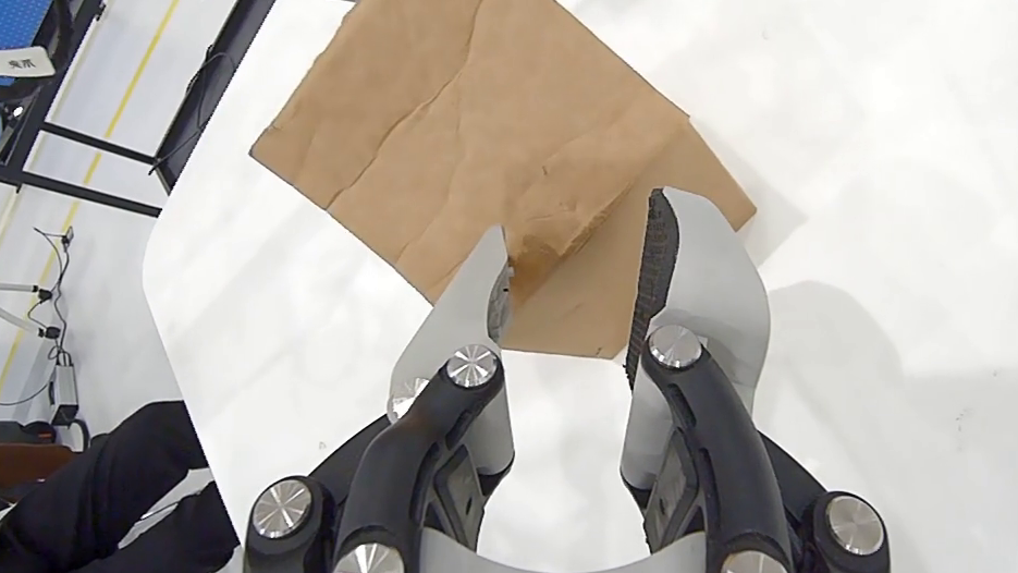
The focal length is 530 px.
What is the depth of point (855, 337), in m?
0.16
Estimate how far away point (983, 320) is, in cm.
14.6
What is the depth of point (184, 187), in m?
0.44
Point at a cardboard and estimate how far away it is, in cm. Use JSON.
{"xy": [457, 104], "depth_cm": 14.6}
